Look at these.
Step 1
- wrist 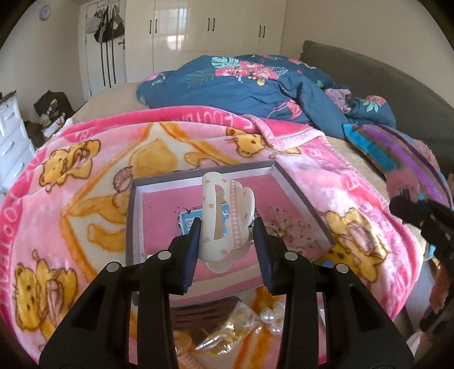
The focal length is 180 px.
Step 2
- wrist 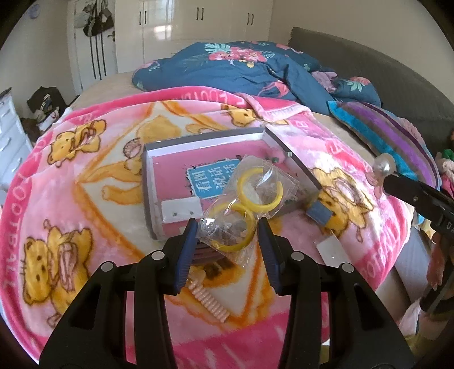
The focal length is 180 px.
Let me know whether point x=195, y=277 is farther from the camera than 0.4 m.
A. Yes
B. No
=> B. No
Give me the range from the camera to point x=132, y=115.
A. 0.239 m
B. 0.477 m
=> B. 0.477 m
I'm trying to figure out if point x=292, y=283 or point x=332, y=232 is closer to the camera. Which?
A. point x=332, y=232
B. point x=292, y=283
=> B. point x=292, y=283
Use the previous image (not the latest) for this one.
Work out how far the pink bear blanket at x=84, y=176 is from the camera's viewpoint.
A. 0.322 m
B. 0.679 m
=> A. 0.322 m
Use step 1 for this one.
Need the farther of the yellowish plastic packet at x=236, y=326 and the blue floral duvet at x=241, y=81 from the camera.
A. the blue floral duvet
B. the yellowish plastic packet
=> A. the blue floral duvet
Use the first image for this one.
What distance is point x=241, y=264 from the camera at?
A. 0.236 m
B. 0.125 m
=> A. 0.236 m
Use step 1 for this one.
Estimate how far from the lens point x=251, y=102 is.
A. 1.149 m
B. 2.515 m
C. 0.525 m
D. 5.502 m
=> C. 0.525 m
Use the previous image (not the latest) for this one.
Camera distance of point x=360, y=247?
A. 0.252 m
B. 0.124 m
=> A. 0.252 m
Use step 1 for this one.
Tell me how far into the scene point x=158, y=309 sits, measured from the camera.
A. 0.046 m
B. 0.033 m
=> A. 0.046 m
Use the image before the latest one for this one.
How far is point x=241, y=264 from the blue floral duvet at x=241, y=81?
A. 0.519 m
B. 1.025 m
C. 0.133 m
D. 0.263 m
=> A. 0.519 m
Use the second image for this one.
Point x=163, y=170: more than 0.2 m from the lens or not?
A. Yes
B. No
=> A. Yes
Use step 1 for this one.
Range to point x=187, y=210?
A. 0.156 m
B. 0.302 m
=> B. 0.302 m
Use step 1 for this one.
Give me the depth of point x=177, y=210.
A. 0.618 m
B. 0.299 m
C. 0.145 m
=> B. 0.299 m
